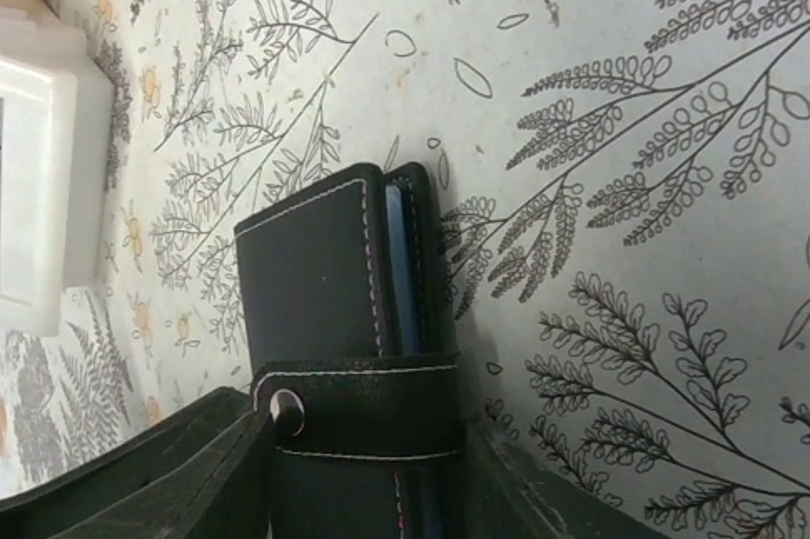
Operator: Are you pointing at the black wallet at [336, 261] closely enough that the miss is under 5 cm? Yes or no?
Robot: Yes.
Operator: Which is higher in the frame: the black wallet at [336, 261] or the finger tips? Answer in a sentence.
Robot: The black wallet at [336, 261] is higher in the frame.
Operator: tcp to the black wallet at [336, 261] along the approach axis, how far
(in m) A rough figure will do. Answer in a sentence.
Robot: The approach depth from the fingertips to the black wallet at [336, 261] is about 0.03 m.
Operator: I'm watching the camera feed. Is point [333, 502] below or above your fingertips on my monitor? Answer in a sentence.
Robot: Point [333, 502] appears below the fingertips in the frame.
